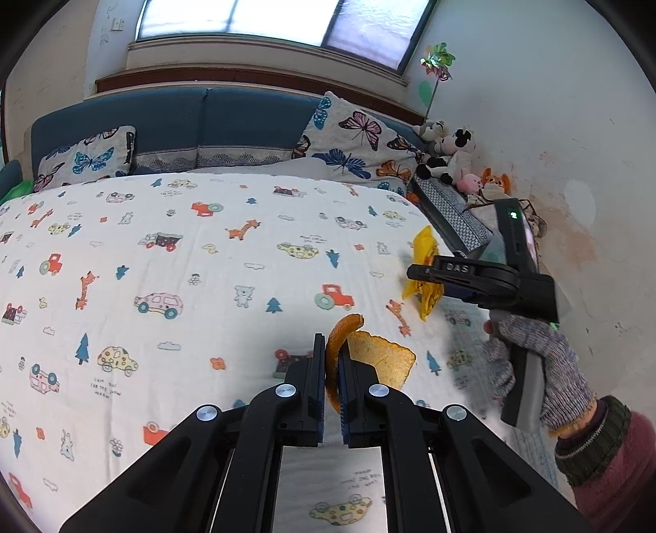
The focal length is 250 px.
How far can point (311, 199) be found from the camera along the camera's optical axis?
40.3 cm

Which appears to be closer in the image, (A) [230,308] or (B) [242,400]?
(B) [242,400]

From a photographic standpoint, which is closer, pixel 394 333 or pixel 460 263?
pixel 460 263

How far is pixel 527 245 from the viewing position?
170mm

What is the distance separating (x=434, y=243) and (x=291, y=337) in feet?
0.65

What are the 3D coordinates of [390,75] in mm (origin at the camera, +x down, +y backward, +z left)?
(-1563, -1424, -485)

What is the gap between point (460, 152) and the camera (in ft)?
3.45

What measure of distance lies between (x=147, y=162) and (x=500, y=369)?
1320 mm

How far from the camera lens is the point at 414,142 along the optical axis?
1170 mm

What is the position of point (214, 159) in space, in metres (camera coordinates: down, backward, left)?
(-0.538, -0.962, 0.508)

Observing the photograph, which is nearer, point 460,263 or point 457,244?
point 460,263

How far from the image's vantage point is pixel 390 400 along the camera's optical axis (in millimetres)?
68

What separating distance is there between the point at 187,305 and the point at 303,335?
0.388 feet

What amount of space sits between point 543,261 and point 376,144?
3.031 ft

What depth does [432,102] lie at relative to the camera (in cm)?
124.2

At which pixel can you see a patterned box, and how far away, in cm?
[447, 213], 106.9 cm

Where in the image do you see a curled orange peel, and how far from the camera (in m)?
[334, 347], 0.105 m

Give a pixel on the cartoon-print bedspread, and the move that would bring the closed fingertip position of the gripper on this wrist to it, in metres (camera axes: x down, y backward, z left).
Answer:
[172,263], offset (-0.052, -0.111, 0.171)

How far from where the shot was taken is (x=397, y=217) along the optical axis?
0.45 m

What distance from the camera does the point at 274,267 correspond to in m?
0.28
